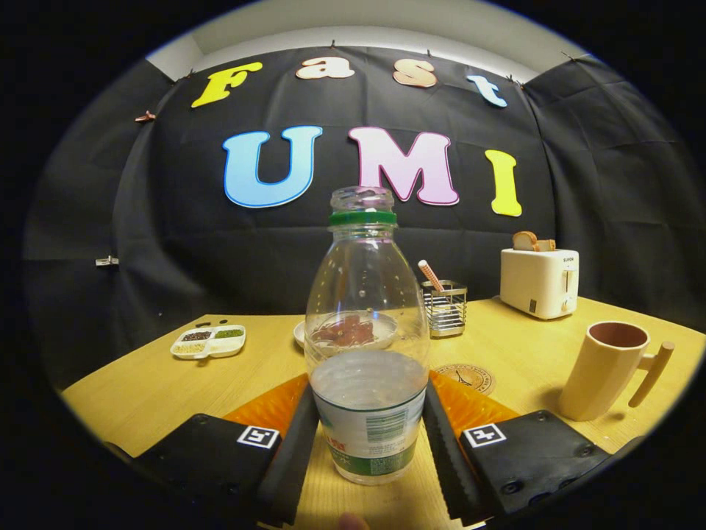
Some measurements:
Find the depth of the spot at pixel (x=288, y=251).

654 mm.

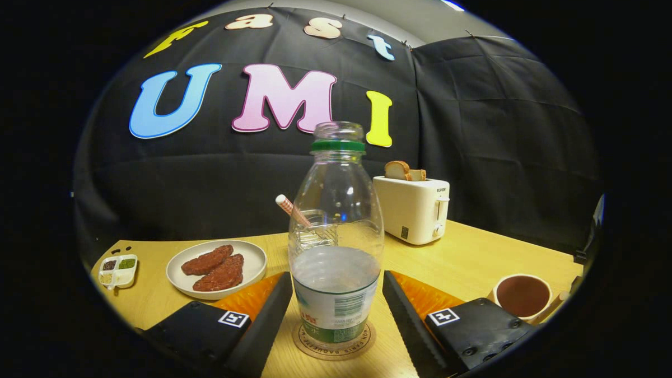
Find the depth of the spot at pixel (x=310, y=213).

104 mm.

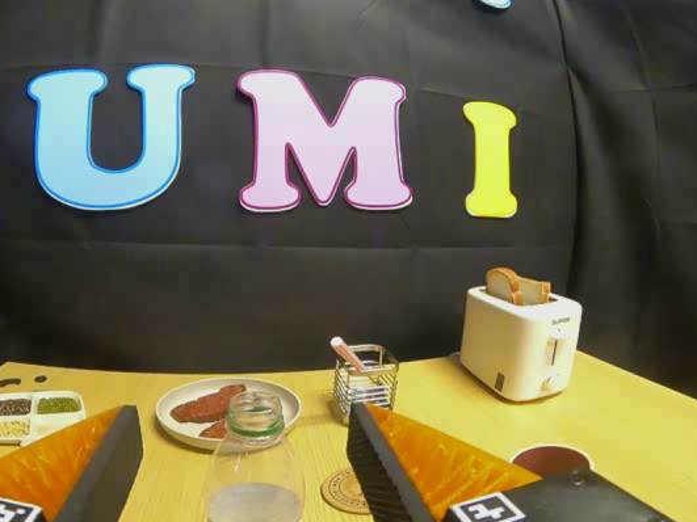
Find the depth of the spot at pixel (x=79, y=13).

591 mm.

